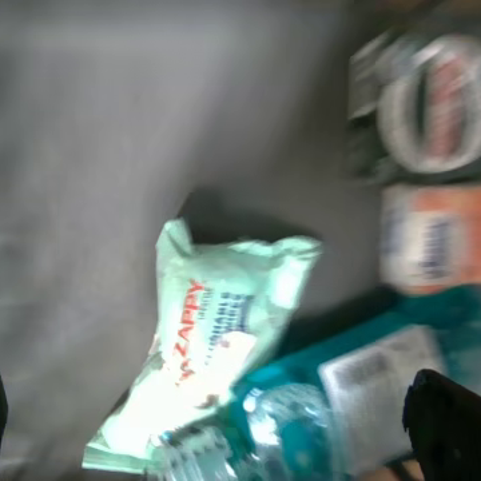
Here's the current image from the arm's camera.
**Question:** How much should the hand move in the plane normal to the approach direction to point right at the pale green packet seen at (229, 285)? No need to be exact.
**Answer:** 0.01 m right, 0.03 m down.

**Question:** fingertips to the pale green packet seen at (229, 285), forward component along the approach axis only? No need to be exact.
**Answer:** 0.09 m forward.

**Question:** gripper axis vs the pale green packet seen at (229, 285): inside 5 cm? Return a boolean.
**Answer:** true

